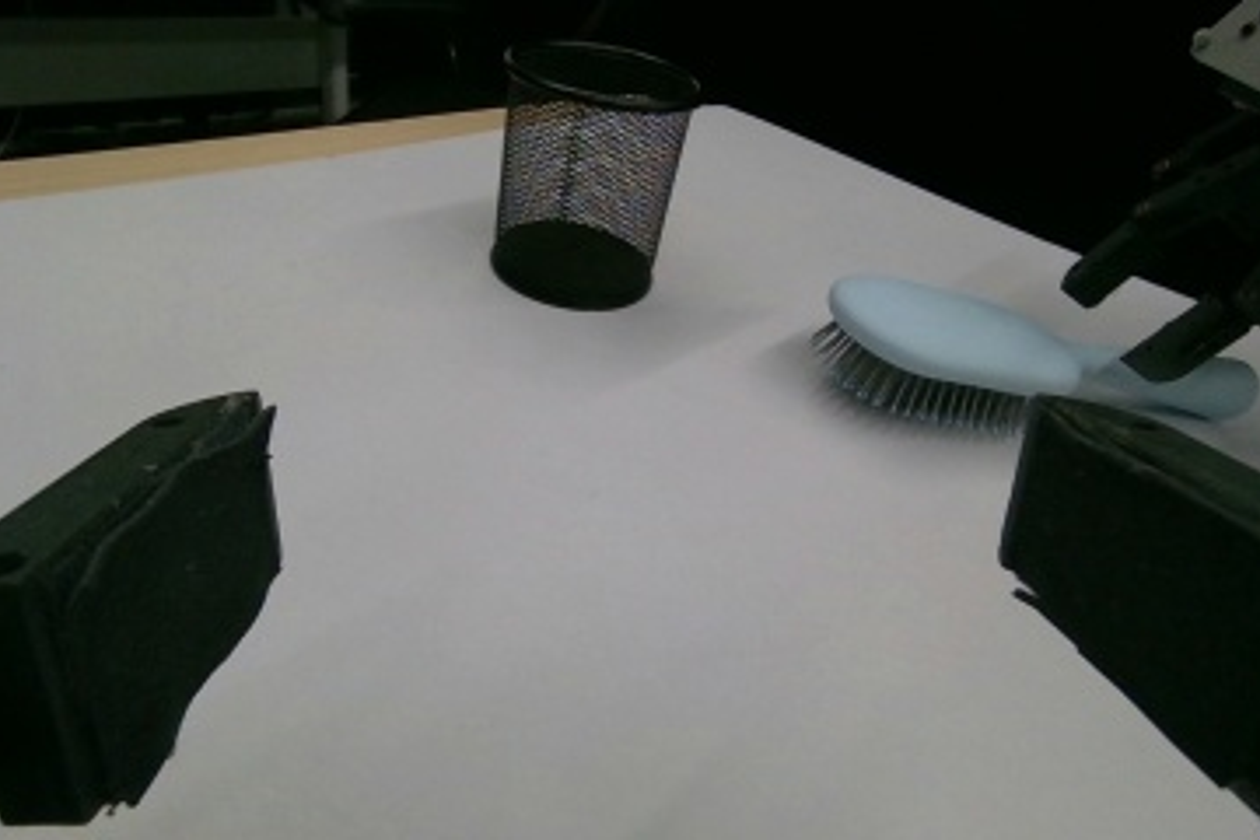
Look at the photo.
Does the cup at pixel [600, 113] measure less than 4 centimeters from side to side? No.
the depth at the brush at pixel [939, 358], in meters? 0.302 meters.
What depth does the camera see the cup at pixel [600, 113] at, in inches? 11.9 inches.
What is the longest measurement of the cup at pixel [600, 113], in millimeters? 124 millimeters.
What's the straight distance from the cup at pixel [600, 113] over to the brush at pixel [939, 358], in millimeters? 167 millimeters.
